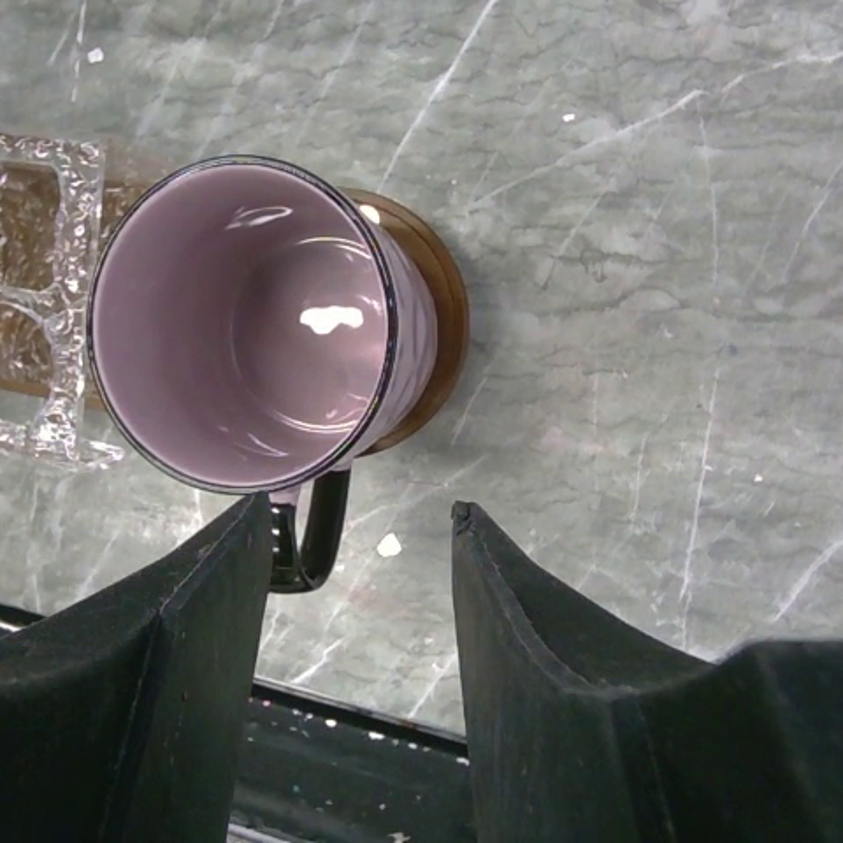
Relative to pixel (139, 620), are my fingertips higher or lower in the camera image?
Higher.
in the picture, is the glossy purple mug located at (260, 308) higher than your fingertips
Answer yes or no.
Yes.
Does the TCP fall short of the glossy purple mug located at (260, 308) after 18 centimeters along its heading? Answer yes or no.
No.
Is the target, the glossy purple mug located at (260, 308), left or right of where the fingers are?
left
